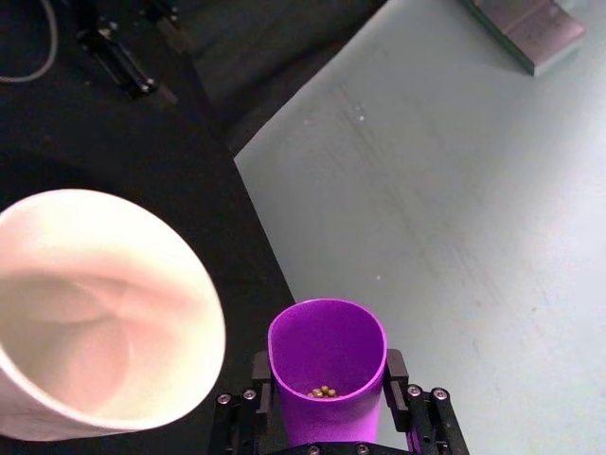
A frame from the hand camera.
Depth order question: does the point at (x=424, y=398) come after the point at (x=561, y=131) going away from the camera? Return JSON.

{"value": false}

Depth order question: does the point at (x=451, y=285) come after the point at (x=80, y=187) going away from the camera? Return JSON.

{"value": true}

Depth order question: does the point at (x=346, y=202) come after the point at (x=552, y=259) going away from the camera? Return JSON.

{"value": true}

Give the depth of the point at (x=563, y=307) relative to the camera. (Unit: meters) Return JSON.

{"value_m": 0.592}

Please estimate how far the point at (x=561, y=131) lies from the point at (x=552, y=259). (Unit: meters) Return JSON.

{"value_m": 0.221}

